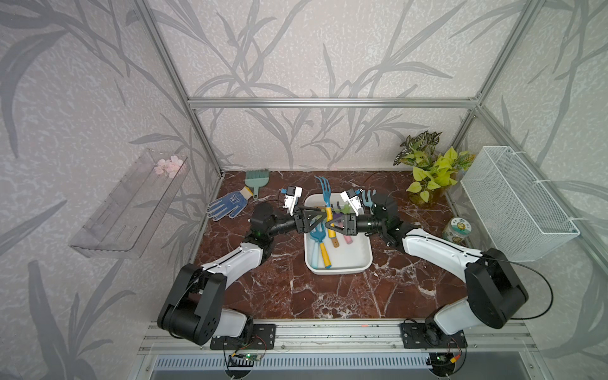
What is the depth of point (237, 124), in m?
1.060
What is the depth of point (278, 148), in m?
1.167
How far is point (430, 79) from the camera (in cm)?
91.4
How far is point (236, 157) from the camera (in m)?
1.208
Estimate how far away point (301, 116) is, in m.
1.034
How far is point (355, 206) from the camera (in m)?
0.739
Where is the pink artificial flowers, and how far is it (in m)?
(174, 167), 0.769 m
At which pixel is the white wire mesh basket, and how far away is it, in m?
(519, 231), 0.944 m
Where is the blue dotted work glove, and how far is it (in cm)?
(235, 201), 109.9 cm
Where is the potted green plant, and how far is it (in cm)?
(434, 171), 90.2 cm
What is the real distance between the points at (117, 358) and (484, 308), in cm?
94.5
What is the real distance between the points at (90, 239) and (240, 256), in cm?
37.9
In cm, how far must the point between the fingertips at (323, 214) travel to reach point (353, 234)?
12.4
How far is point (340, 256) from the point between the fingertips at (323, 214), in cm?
25.8
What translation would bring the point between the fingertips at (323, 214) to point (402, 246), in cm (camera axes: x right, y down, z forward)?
21.0, 7.5, -13.3
